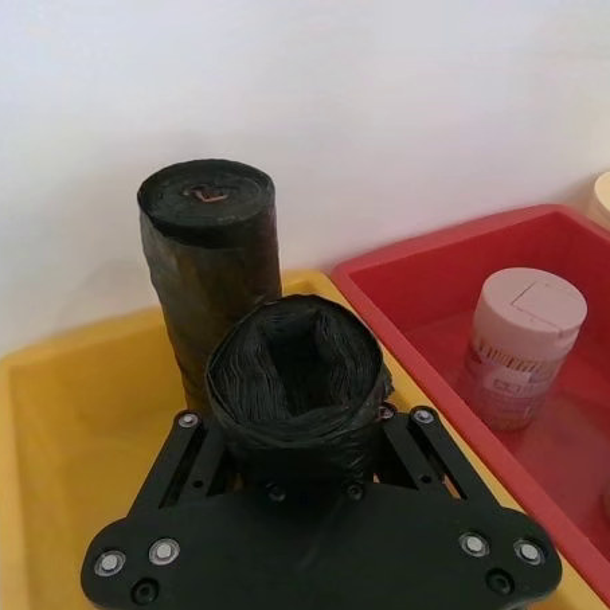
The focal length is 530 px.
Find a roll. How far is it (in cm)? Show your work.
Location: (208, 208)
Endpoints: (156, 290), (278, 277)
Span in the image = sqrt((278 - 156)^2 + (290 - 277)^2) = 123 px
Actual span ≈ 4.4 cm
Distance from the camera = focal length * actual span / span in the image = 530 * 4.4 / 123 = 19.0 cm
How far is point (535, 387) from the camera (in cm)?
28.1
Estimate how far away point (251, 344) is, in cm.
14.0
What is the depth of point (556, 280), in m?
0.28
